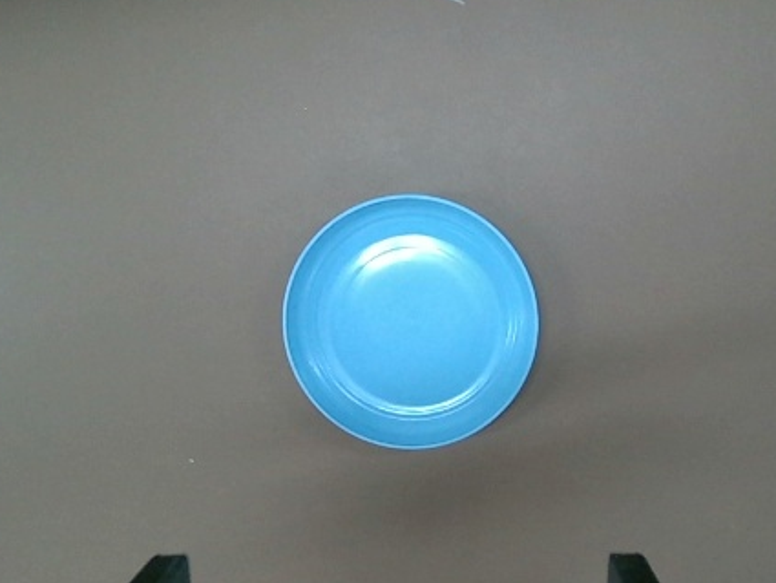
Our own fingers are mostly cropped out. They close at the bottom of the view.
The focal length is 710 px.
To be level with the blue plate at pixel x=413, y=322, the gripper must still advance 40.2 centimeters.
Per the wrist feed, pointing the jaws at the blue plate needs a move up.
